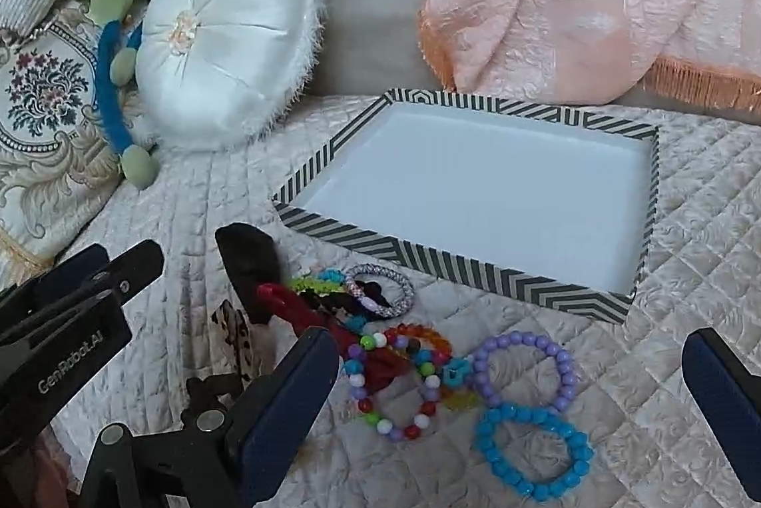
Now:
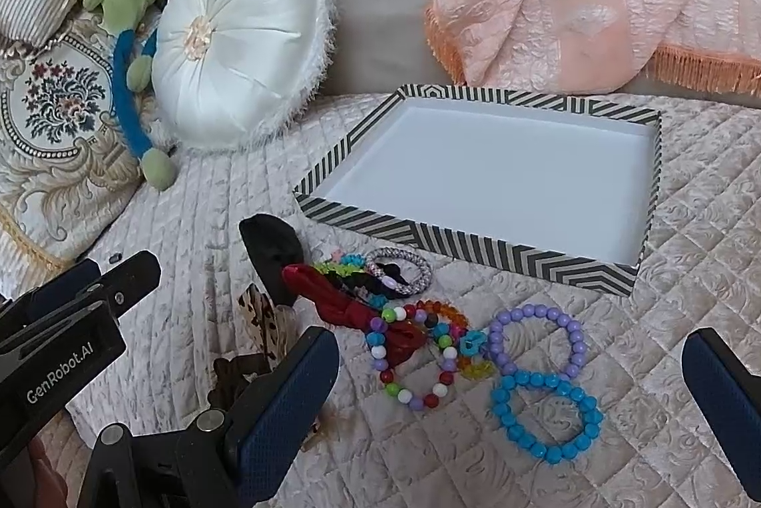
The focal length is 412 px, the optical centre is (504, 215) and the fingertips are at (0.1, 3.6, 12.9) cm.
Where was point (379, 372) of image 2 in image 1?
[357, 400]
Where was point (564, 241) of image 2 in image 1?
[556, 266]
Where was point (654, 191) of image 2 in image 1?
[651, 212]
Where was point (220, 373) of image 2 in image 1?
[193, 392]
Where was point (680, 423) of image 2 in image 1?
[673, 460]
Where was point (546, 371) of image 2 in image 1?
[533, 404]
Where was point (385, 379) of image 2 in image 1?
[363, 408]
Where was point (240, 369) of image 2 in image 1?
[213, 390]
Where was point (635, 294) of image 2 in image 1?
[628, 321]
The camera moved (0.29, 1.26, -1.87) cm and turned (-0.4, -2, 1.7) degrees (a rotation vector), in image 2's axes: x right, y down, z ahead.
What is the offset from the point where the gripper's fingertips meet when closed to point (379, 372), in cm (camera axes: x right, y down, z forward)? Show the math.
In image 1: (357, 400)
Lens distortion: too large to triangulate
Estimated depth ≈ 26.6 cm
Right of the camera ≈ -8.8 cm
Down from the camera ≈ 11.0 cm
Offset = (right, down, depth) - fingertips = (-8.8, 11.0, 26.6) - (0.1, 3.6, 12.9) = (-8.9, 7.4, 13.7) cm
If I closed now, would that point be between the fingertips? no
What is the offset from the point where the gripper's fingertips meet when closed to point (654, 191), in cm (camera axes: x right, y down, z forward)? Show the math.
In image 1: (651, 212)
Lens distortion: small
Without the rotation = (651, 212) rotated by (0.4, 2, -1.7) degrees = (667, 204)
Parallax in x = 667 - 654 = 13 px
Pixels from centre = 667 - 504 = 163 px
Depth = (focal length * move right - pixels from centre * move ahead) / parallax = (412 * 0.29 - 163 * (-1.87)) / 13 = (119.48 - (-304.81)) / 13 = 424.29 / 13 = 32.6 cm
Right of the camera ≈ 12.5 cm
Down from the camera ≈ -2.0 cm
Offset = (right, down, depth) - fingertips = (12.5, -2.0, 32.6) - (0.1, 3.6, 12.9) = (12.4, -5.6, 19.7) cm
If I closed now, would that point be between the fingertips? no
